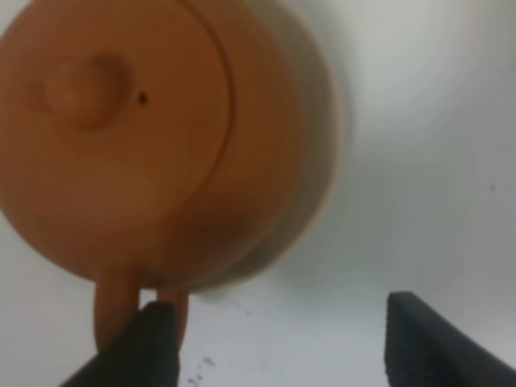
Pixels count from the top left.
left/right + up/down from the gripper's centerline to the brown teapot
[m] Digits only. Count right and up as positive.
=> -0.026, 0.049
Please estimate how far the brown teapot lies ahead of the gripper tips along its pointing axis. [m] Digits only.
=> 0.005
